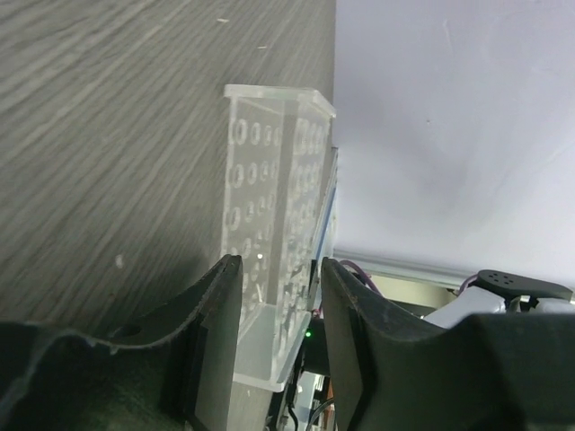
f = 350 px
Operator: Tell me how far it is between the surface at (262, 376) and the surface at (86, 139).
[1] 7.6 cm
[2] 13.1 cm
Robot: [2]
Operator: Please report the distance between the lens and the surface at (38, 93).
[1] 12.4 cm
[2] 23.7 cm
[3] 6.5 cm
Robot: [3]
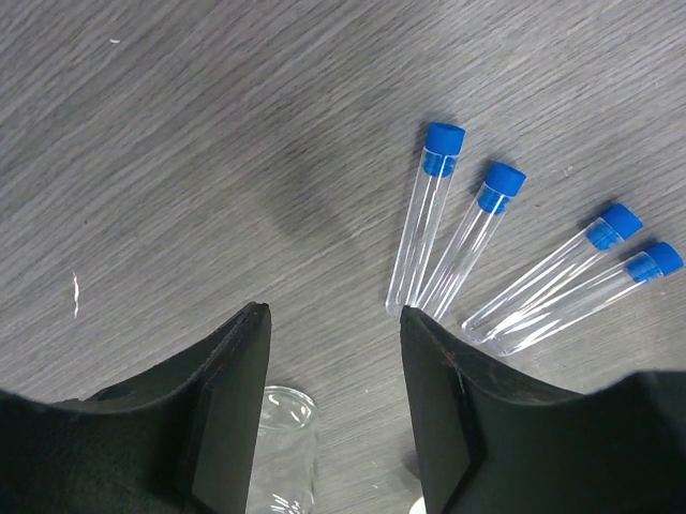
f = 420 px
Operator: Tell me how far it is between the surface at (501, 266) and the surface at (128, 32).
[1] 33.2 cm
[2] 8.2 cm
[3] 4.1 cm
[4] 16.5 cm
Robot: [4]
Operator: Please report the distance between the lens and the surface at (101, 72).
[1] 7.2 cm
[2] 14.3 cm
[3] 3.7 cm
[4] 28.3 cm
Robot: [2]
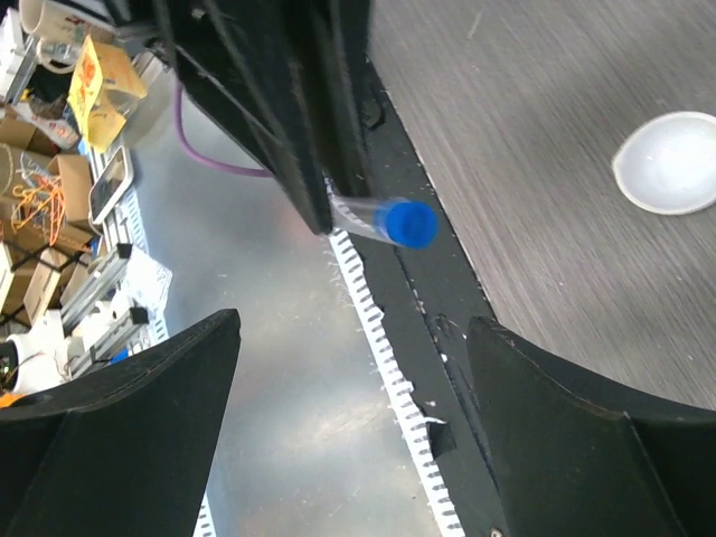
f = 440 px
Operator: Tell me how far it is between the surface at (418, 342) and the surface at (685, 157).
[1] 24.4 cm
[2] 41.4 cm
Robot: [1]
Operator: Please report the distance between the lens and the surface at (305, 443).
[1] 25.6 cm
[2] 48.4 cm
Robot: [2]
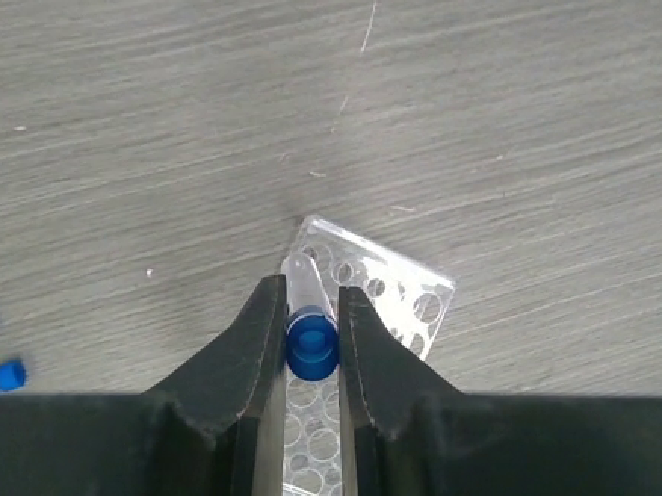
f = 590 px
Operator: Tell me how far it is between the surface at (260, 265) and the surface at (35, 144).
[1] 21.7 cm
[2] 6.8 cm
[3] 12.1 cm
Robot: [3]
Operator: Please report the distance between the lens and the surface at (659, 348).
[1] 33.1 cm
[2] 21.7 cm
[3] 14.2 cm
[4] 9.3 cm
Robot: [1]
